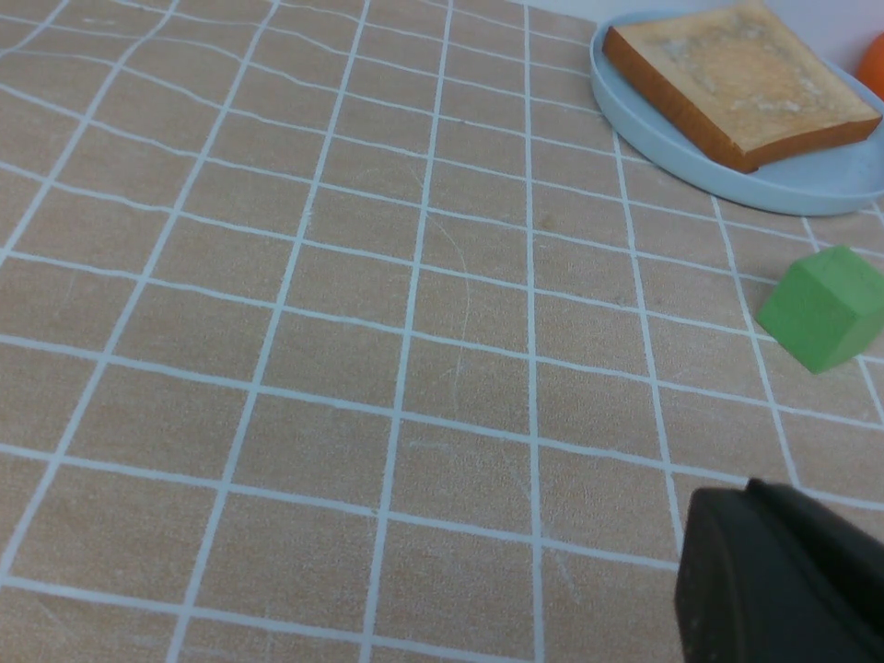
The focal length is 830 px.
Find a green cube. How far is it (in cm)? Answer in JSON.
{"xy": [830, 305], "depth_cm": 32.4}
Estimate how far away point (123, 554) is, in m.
0.23
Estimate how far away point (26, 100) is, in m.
0.35
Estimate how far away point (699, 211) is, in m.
0.41
